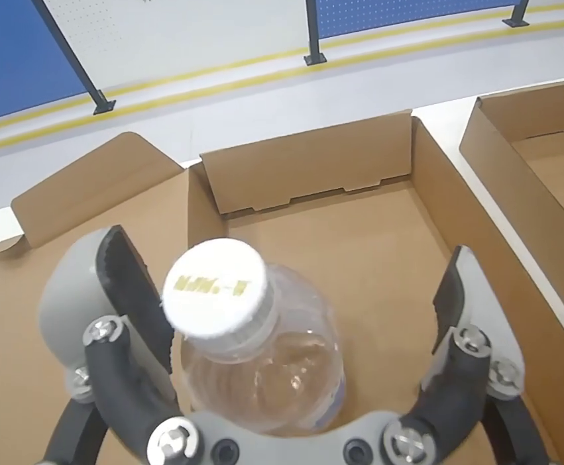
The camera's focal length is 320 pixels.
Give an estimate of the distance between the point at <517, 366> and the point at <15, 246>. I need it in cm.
43.3
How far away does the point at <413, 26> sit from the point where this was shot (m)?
2.080
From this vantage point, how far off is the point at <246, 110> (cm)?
184.4
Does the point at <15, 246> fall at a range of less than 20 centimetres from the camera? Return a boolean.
False
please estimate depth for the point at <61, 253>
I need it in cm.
31.1
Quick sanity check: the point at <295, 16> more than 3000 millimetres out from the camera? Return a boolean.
False
